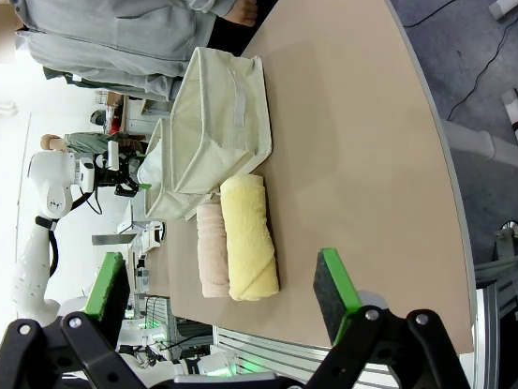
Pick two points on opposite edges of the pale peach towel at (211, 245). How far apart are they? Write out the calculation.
Physical size ~ 20.6 cm
Opposite edges: (209, 201), (215, 296)
Size in pixels = sqrt((215 - 209)**2 + (296 - 201)**2) = 95 px
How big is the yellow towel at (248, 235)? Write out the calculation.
Physical size ~ 20.9 cm
Opposite edges: (243, 176), (255, 299)
Size in pixels = sqrt((255 - 243)**2 + (299 - 176)**2) = 124 px
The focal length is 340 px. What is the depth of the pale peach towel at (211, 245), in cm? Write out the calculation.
Distance = focal length * physical size / size in pixels = 340 * 20.6 / 95 = 73.7 cm
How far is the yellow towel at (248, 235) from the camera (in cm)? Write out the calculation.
Distance = focal length * physical size / size in pixels = 340 * 20.9 / 124 = 57.3 cm
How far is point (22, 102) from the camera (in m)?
4.846
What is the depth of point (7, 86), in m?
4.356
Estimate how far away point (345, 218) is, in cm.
41.1
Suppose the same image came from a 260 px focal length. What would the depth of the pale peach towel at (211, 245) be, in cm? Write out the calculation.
Distance = focal length * physical size / size in pixels = 260 * 20.6 / 95 = 56.4 cm
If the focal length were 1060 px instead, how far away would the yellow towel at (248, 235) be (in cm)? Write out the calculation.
Distance = focal length * physical size / size in pixels = 1060 * 20.9 / 124 = 178.7 cm
